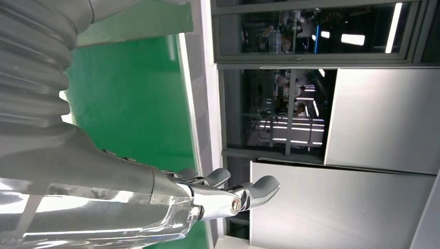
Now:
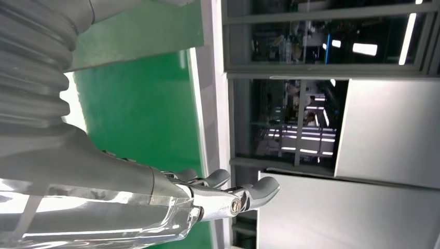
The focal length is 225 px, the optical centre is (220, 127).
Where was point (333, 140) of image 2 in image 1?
[323, 130]
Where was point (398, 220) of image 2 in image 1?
[384, 204]
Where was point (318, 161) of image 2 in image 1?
[309, 150]
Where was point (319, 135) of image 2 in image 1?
[309, 125]
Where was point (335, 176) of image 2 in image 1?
[325, 164]
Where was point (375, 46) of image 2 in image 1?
[363, 36]
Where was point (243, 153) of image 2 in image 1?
[235, 144]
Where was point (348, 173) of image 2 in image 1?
[337, 161]
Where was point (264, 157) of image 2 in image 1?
[256, 147]
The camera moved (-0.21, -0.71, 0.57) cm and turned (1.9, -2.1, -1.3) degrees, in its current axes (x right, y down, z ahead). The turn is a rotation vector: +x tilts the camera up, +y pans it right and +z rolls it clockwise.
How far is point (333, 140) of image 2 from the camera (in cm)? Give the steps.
In image 1: (323, 130)
Lens distortion: small
With the camera's turn undone = (323, 130) rotated by (-1.9, 2.1, 1.3) degrees = (333, 140)
Disparity in x = 333 − 333 = 0 px, too small to triangulate
Depth by eye ≈ 271.9 cm
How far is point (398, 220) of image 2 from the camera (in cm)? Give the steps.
In image 1: (384, 204)
Lens distortion: small
With the camera's turn undone = (384, 204) rotated by (-1.9, 2.1, 1.3) degrees = (397, 219)
Disparity in x = 397 − 398 = -1 px, too small to triangulate
Depth by eye ≈ 263.3 cm
